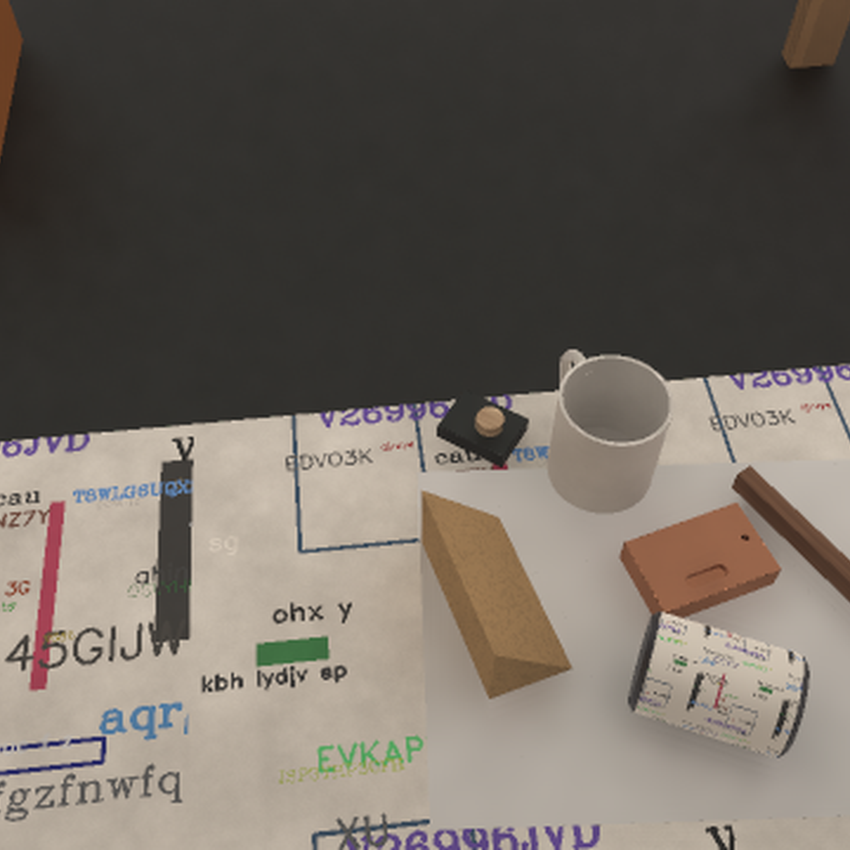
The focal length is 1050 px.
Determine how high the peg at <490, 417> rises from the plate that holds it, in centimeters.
about 1.1 centimetres
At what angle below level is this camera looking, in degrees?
about 54 degrees
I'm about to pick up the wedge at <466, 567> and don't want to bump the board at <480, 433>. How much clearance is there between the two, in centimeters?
about 5.0 centimetres
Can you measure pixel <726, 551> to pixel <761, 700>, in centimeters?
about 14.6 centimetres
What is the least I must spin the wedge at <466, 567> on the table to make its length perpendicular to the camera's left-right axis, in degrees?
about 21 degrees
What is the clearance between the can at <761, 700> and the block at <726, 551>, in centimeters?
about 1.3 centimetres
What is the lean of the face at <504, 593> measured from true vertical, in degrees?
about 41 degrees
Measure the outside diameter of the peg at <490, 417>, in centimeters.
about 2.4 centimetres
